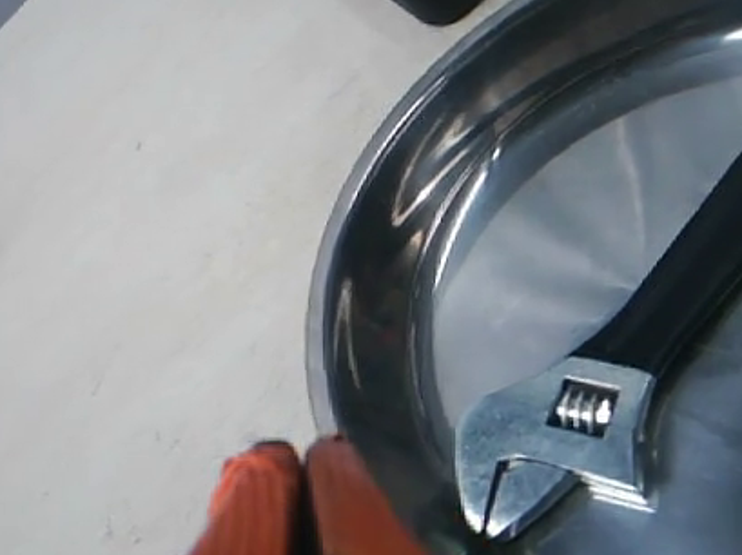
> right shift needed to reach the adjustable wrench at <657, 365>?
yes
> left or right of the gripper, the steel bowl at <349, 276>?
right
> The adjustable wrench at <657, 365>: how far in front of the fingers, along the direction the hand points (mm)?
120 mm
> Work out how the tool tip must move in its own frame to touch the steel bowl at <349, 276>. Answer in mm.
right: 17 mm, down: 28 mm and forward: 162 mm
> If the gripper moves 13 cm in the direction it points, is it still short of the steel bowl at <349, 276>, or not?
yes
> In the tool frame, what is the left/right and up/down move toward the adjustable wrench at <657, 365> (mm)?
right: 98 mm and down: 38 mm
